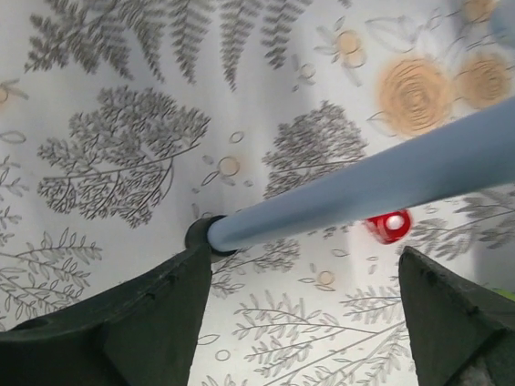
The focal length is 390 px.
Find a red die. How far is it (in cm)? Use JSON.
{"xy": [387, 226], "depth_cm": 18.2}
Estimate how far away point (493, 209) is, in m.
0.212
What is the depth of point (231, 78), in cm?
17.5
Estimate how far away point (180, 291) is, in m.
0.114
